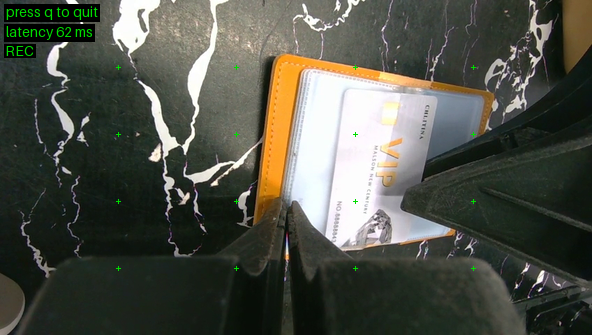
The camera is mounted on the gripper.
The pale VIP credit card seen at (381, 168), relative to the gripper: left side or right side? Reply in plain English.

The pale VIP credit card seen at (381, 168)? right.

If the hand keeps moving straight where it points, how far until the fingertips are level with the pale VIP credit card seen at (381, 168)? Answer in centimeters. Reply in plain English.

Roughly 2.2 centimeters.

